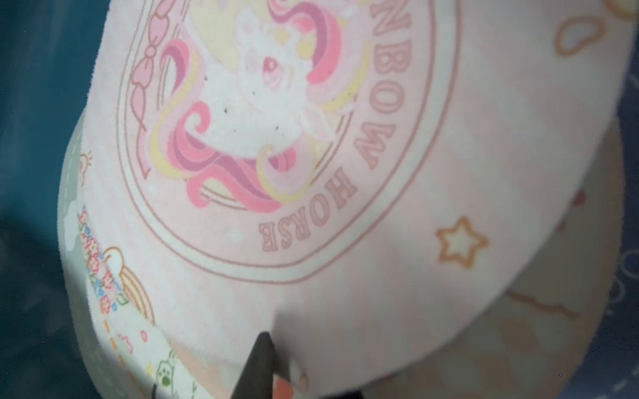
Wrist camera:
Which of point [203, 39] and point [168, 359] is the camera farther from?
point [168, 359]
Which sits in front relative to the camera, point [144, 40] or point [362, 318]?
point [362, 318]
What depth does the camera see the pink unicorn coaster near [301, 101] at? I need it in cm. Number only.
8.2
In the actual world, point [630, 382] is how far from point [299, 56]? I need it in cm. Number only.
14.8
Are the camera and point [299, 56] separated by more than 4 cm?
yes
Point [630, 382] or point [317, 53], which one's closer?
point [317, 53]
Determine the distance from the pink unicorn coaster near [301, 101] to point [317, 53]. I need it in cm. Number only.
1.2
